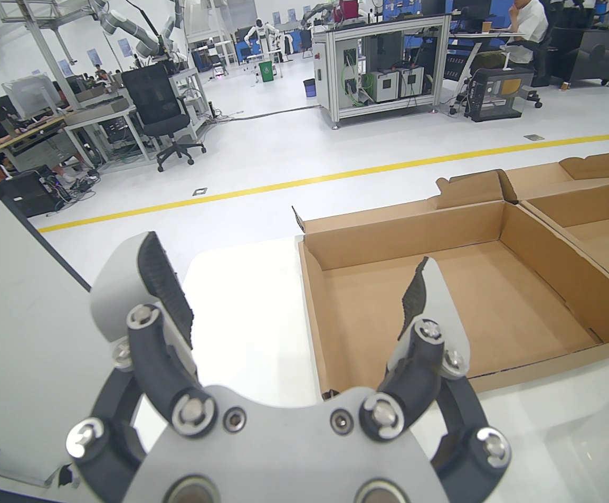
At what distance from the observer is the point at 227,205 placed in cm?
198.6

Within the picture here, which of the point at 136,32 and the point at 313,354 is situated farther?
the point at 136,32

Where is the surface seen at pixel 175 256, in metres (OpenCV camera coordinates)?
(-0.858, 0.035, 1.627)

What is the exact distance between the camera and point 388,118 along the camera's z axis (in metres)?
2.867

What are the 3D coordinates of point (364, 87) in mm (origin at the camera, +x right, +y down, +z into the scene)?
(709, -1913, 2889)

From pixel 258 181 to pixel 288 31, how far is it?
516.3 cm

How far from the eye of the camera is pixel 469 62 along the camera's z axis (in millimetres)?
2491

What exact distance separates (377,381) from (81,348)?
0.561 m

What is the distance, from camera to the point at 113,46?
318.6 centimetres

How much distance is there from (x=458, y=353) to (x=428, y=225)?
13.69 inches

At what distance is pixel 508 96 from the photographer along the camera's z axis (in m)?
2.500

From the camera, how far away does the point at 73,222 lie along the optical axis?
220.1 cm

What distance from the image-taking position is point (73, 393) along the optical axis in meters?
0.411

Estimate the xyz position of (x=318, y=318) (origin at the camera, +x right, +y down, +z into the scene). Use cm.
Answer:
(1.5, 7.2, 27.3)

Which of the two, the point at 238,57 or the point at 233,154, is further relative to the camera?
the point at 238,57

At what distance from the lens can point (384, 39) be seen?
279.0 centimetres

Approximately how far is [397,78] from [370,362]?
10.717ft

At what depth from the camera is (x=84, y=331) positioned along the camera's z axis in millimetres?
480

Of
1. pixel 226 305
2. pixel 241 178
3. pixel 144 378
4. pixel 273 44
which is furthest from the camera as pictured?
pixel 273 44

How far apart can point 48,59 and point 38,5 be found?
0.680 meters

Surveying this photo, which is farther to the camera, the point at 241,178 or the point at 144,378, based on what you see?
the point at 241,178

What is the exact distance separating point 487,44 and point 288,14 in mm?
4358

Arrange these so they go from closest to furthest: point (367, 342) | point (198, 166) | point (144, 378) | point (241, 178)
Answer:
point (144, 378) < point (367, 342) < point (241, 178) < point (198, 166)
